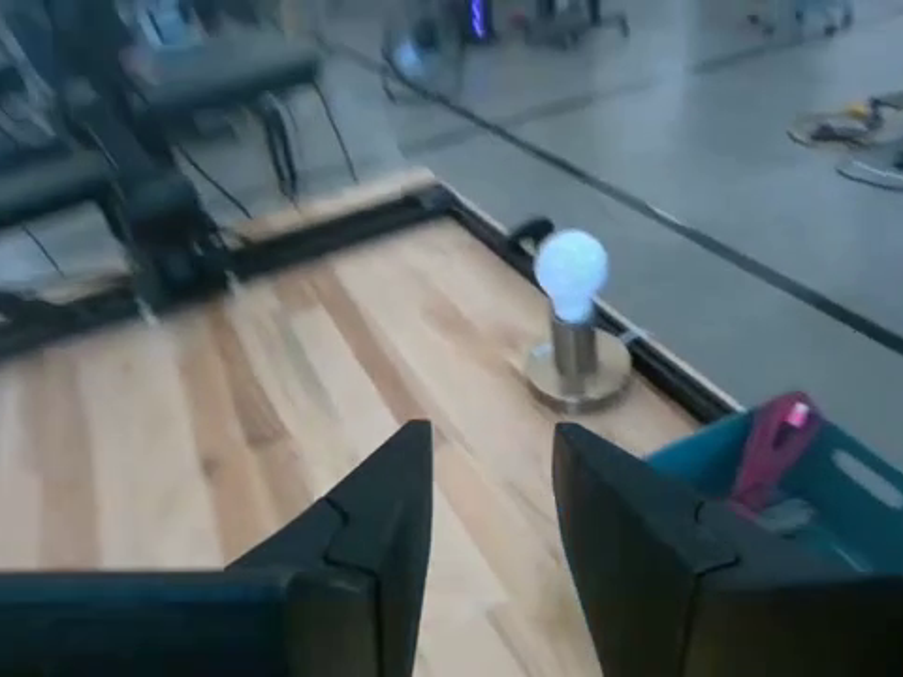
Operator: Does the teal bin at <879, 523> lie on the left-hand or right-hand side of the gripper?
Robot: The teal bin at <879, 523>? right.
Operator: Determine the axial distance between the fingertips and the teal bin at <879, 523>. Roughly is fine.
Robot: 0.22 m ahead.
Operator: The teal bin at <879, 523>: how far above or below the gripper axis, as the wrist camera sees it? Roughly is fine.
Robot: It's 0.19 m down.
